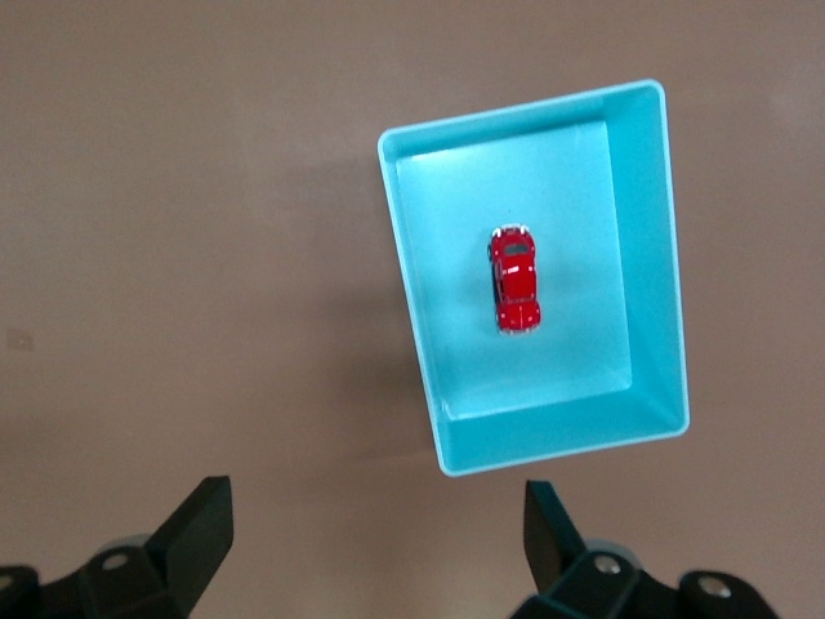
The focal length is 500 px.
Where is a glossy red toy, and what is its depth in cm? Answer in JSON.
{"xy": [511, 250], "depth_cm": 49.9}
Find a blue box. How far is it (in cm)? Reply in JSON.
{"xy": [574, 167], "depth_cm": 51.0}
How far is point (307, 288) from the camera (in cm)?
53.1
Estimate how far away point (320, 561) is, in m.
0.601
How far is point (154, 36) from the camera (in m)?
0.477
